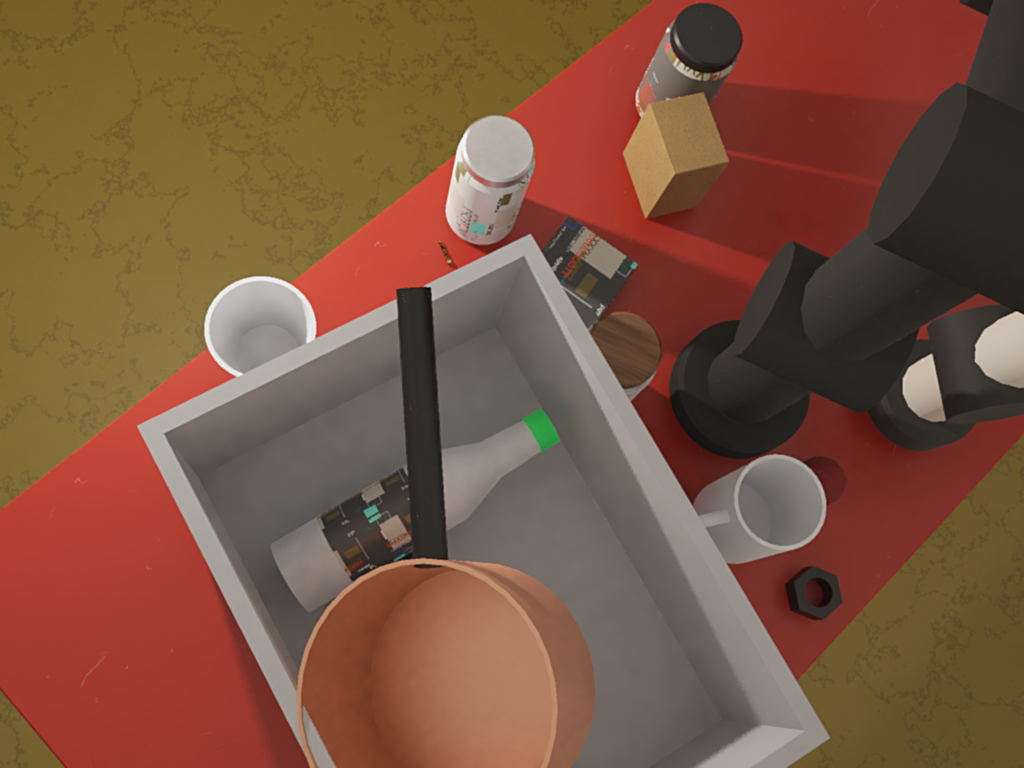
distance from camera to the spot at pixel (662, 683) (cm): 88
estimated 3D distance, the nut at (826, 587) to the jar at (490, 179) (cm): 44
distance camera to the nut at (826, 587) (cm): 91
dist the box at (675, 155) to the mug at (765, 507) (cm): 31
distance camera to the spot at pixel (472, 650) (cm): 74
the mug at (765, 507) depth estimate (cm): 92
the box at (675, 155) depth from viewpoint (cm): 90
